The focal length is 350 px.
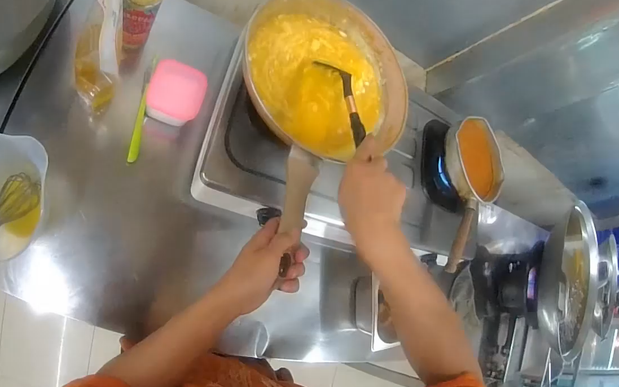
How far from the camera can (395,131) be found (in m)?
0.59

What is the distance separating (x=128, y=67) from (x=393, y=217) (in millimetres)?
589

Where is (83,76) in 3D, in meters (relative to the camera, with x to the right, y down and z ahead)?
(-0.340, -0.167, 0.420)

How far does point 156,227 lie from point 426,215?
564 mm

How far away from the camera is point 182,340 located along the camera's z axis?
347mm

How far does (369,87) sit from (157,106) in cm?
38.2

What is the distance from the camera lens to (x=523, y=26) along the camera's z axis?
2.318 feet

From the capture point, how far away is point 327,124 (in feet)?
1.85

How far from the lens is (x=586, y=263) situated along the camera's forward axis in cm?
100.4

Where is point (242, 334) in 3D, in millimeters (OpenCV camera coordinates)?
(-127, 281, 638)

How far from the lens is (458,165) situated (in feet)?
2.25

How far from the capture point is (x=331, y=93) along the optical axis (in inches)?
22.56

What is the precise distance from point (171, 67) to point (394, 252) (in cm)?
47.1

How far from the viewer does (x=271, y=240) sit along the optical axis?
1.293 feet

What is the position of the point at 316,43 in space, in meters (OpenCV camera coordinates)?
(0.014, -0.257, 0.559)

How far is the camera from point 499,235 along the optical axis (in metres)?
1.14
